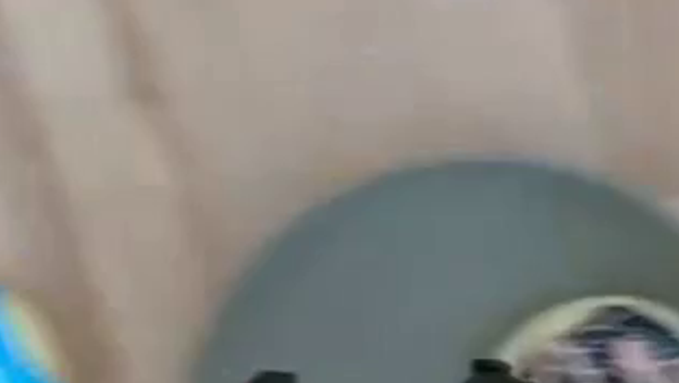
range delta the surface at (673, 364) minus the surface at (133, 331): -4 centimetres.
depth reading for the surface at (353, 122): 25 centimetres.
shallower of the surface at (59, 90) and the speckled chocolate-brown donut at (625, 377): The speckled chocolate-brown donut at (625, 377).
